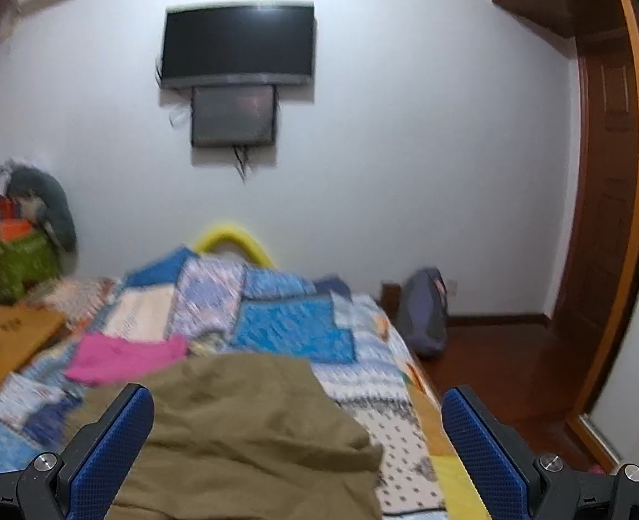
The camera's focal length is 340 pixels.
(1) Need depth of the spot at (513, 130) from the camera. [metres] Format: JSON
Solution: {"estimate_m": 1.71}
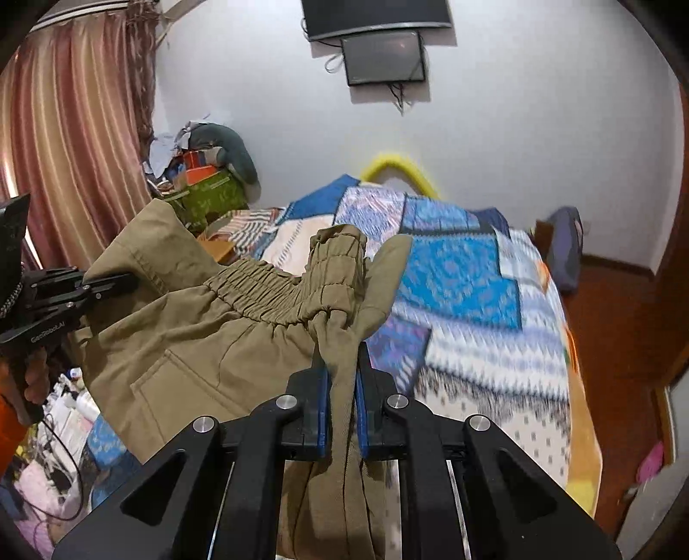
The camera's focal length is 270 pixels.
(2) Need depth of the spot at (399, 194) from the camera. [metres] Format: JSON
Solution: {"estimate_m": 0.69}
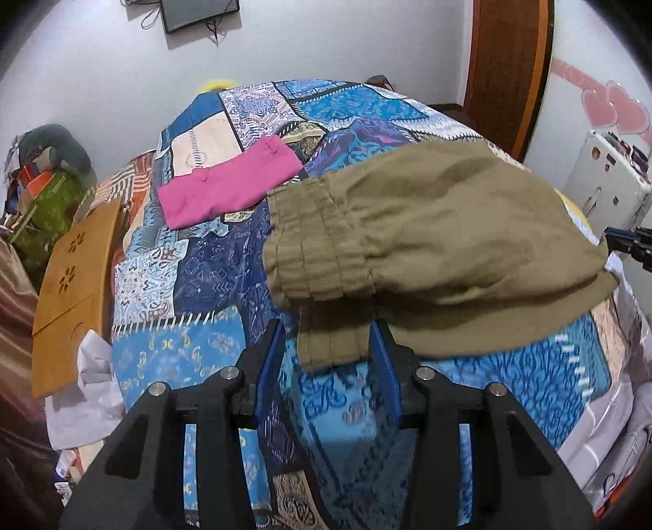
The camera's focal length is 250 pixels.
(3) Need depth of the spot at (335, 92) from the camera. [metres] Format: JSON
Solution: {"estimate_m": 0.59}
